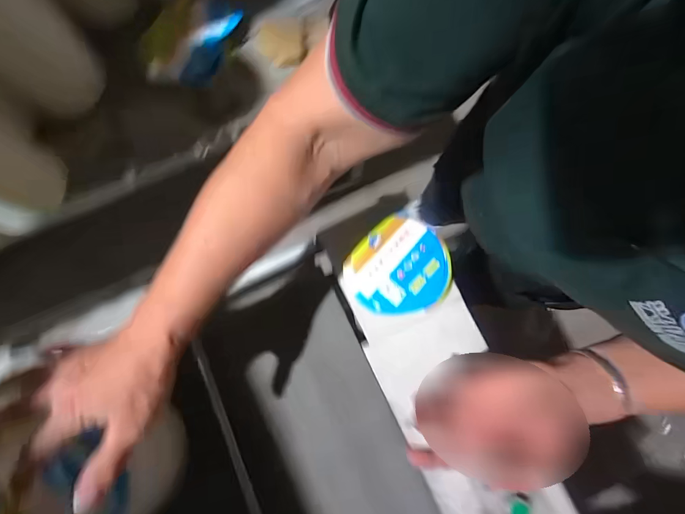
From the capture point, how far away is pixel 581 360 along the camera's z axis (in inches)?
12.18

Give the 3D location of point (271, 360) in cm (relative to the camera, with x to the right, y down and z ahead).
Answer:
(-8.5, 12.3, 42.5)

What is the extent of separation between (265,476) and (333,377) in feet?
0.45

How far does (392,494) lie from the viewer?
0.40 metres

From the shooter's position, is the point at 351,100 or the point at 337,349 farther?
the point at 337,349

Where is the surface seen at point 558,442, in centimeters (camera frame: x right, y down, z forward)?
(16.7, 14.3, 27.4)

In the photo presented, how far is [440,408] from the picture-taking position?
313 millimetres

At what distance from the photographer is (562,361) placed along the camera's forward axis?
31.2 cm

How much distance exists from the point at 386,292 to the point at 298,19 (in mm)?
523

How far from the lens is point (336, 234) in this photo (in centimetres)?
46.3

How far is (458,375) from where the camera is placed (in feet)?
1.07

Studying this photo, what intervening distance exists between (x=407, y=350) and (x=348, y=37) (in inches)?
13.66

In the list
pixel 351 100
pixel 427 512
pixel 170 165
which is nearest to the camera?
pixel 351 100

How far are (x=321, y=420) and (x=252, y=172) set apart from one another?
291mm

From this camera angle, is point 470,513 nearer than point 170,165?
Yes

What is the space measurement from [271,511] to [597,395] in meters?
0.34

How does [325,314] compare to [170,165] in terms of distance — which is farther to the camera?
[170,165]

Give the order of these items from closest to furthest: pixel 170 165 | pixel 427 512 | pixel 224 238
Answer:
pixel 224 238
pixel 427 512
pixel 170 165

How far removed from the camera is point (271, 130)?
0.834 ft

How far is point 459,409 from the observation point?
30.9 cm

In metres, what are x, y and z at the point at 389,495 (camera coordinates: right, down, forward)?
(0.052, 0.266, 0.395)

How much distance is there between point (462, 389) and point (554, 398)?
7.2 centimetres

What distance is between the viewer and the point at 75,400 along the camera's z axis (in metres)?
0.26
